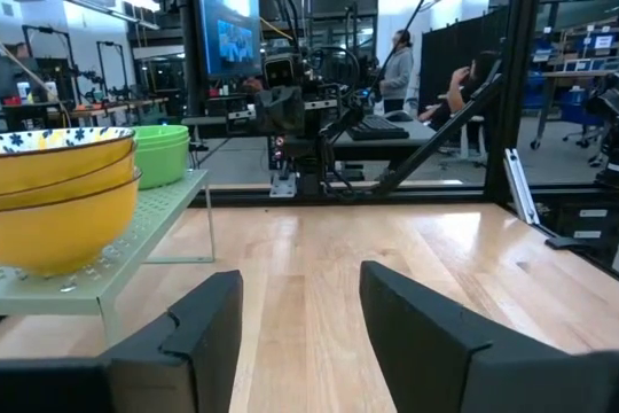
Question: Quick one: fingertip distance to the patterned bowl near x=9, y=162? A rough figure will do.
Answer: The patterned bowl near x=9, y=162 is located 0.15 m from the end effector's fingertips.

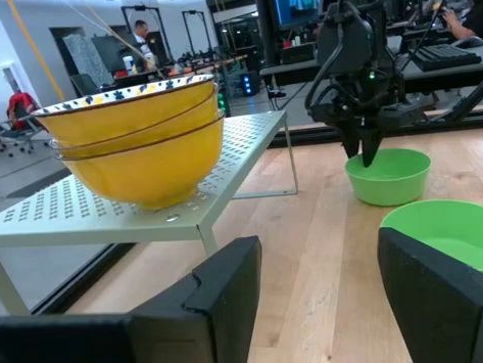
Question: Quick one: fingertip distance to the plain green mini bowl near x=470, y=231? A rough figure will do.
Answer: The plain green mini bowl near x=470, y=231 is located 0.30 m from the end effector's fingertips.

